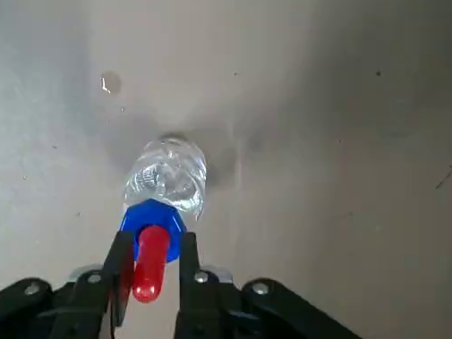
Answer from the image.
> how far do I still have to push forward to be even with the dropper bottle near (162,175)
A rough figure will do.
6 cm
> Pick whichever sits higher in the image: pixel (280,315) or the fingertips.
The fingertips
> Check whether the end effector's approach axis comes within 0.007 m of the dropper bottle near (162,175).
No
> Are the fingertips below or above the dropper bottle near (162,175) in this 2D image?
Below
